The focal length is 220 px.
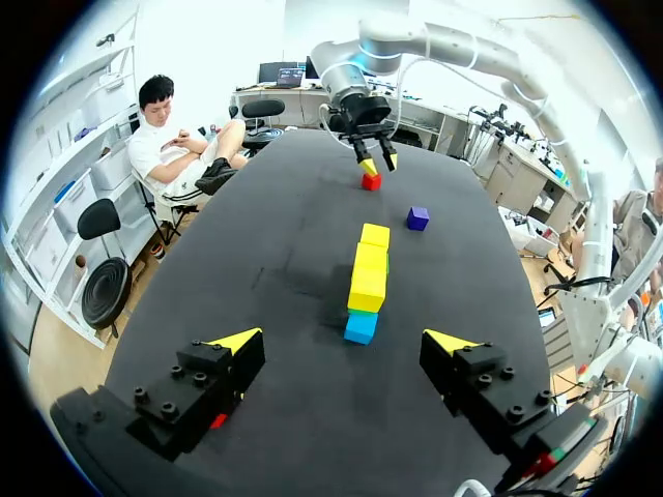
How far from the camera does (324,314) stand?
0.265m

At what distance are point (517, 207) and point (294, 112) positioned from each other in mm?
2937

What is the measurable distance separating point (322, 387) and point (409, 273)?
20.4cm

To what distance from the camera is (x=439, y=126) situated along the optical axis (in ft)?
7.368

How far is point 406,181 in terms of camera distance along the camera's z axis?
1.651 ft

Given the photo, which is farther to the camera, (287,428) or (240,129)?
(240,129)

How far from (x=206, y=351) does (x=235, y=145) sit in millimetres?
1189

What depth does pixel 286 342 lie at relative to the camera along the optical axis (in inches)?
9.24

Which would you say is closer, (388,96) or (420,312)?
(420,312)

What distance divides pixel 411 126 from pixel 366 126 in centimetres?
269.0

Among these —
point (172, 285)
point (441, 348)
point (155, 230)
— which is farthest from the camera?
point (155, 230)

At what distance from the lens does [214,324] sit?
23.4 centimetres

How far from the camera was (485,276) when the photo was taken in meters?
0.328

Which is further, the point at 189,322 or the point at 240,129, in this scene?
the point at 240,129

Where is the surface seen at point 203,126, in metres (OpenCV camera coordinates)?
(-1.475, -1.354, 1.696)

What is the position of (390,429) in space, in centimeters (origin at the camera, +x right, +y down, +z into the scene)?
(5.3, 19.1, 17.5)

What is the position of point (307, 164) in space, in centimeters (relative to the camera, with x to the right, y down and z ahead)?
(-8.6, -22.4, 51.2)

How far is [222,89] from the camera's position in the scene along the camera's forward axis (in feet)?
5.618

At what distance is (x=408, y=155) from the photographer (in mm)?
626

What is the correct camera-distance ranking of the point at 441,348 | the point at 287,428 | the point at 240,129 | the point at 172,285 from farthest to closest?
the point at 240,129 → the point at 172,285 → the point at 287,428 → the point at 441,348

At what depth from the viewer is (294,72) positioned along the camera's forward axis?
1.918 m

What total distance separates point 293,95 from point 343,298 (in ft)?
9.985

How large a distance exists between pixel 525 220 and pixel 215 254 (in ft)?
7.643
